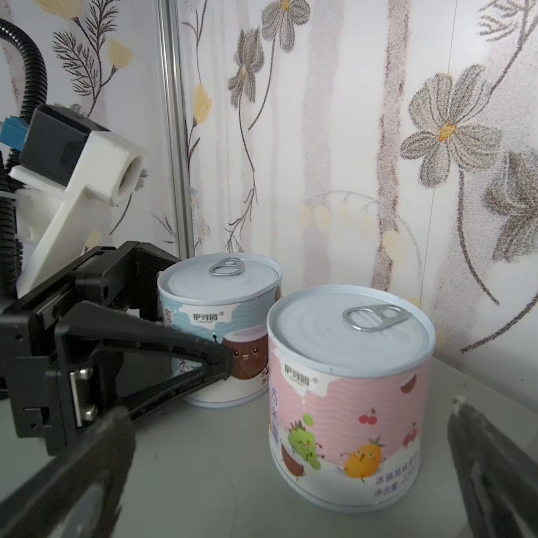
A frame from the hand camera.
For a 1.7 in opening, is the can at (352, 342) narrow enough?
No.

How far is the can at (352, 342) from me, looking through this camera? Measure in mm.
136 mm.

